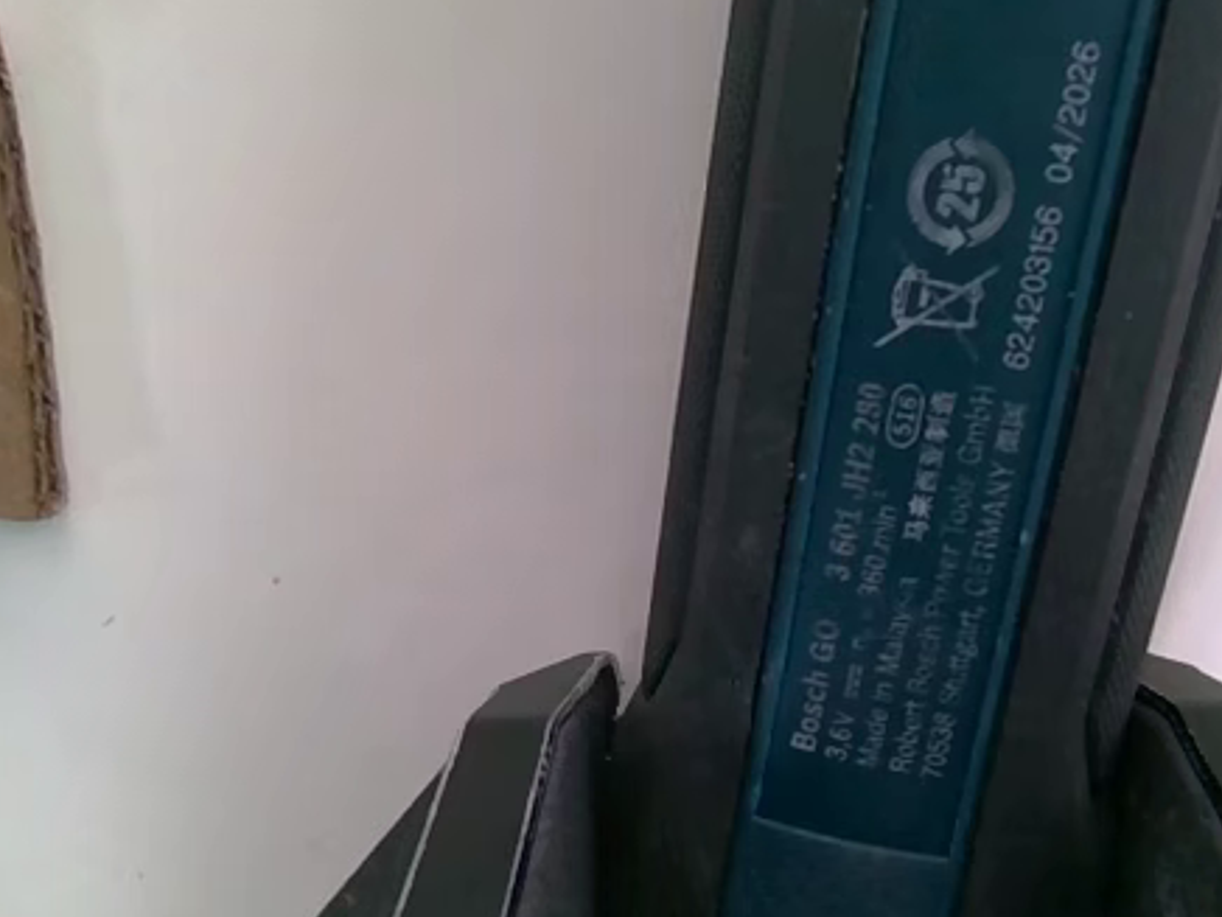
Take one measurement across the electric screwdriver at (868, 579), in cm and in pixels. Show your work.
Physical size ≈ 3.3 cm
Edge pixels: (661, 545), (1148, 625)
Size in the image = √((1148 - 661)² + (625 - 545)²) = 494 px
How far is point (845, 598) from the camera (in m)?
0.070
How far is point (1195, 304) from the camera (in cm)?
6.8
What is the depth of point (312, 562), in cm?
11.5
